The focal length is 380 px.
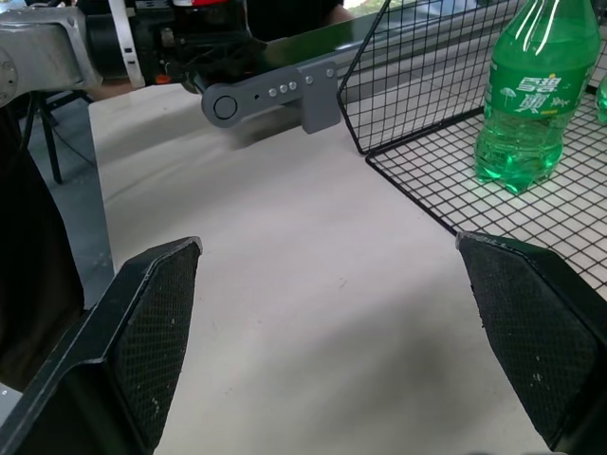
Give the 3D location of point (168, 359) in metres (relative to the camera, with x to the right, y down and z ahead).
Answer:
(-0.027, 0.027, 0.076)

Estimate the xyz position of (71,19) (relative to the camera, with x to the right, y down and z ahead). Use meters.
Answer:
(-0.170, -0.155, 0.277)

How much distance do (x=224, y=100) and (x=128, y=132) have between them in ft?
0.61

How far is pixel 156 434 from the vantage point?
7.0 centimetres

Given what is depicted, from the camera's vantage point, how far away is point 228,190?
335mm

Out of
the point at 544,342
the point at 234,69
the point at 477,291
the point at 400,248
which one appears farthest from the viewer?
the point at 234,69

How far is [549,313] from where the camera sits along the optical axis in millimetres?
66

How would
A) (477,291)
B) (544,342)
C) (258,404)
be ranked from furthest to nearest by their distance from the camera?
(258,404)
(477,291)
(544,342)

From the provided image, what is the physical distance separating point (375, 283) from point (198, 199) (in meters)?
0.17

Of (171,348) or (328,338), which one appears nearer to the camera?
(171,348)

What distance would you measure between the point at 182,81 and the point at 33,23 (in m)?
0.11

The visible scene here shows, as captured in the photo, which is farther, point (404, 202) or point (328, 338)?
point (404, 202)

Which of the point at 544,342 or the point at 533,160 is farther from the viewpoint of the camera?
the point at 533,160

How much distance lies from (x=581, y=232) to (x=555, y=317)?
0.778 ft

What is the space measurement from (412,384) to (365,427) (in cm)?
3.3

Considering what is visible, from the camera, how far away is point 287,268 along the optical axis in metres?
0.26

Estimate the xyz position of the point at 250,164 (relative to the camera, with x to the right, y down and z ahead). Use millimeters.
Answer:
(-46, -60, 361)

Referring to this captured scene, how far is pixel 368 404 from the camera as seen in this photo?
0.19 m

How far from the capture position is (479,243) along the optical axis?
90mm

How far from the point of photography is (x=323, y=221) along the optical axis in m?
0.29

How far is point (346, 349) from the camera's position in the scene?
8.27 inches

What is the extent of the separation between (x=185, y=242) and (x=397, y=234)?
0.21 meters

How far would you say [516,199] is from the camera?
286 mm
